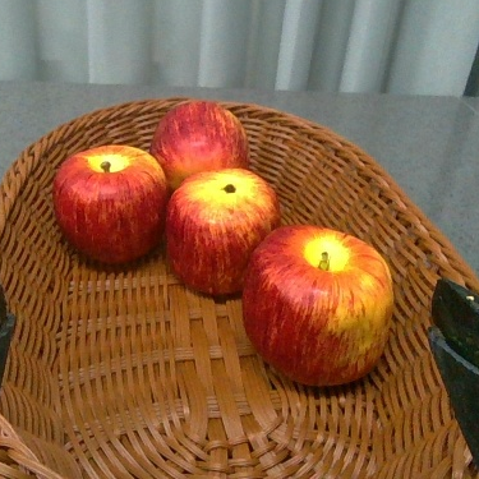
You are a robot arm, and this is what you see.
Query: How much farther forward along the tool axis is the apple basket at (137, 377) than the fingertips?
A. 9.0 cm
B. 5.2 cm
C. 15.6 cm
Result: A
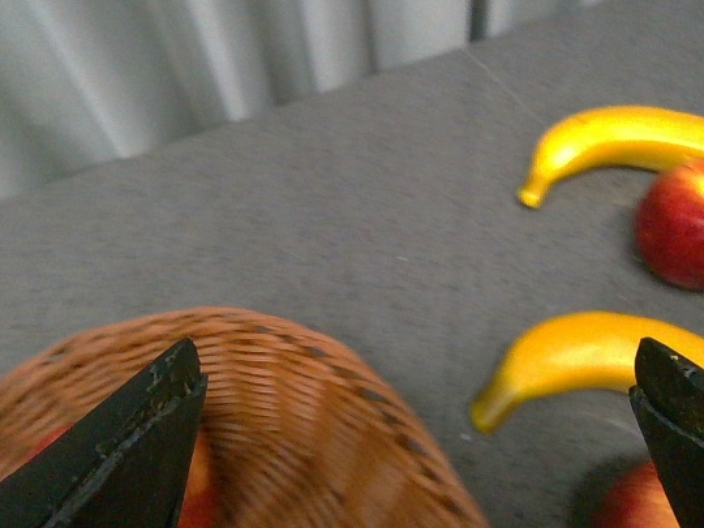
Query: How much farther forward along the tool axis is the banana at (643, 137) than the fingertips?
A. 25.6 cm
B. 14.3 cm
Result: A
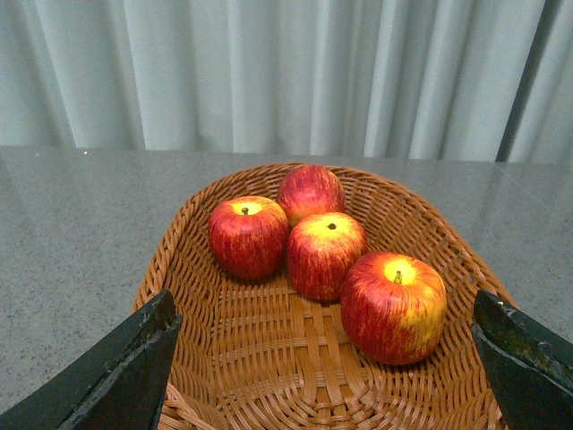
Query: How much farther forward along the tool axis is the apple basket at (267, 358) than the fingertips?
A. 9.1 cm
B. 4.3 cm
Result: A
